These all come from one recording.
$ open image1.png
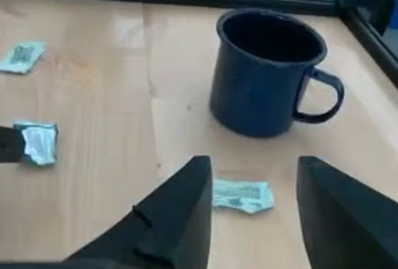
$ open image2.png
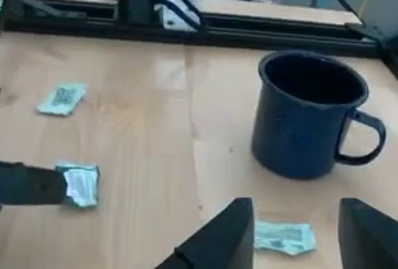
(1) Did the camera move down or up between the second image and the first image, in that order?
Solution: down
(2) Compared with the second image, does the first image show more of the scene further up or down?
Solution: down
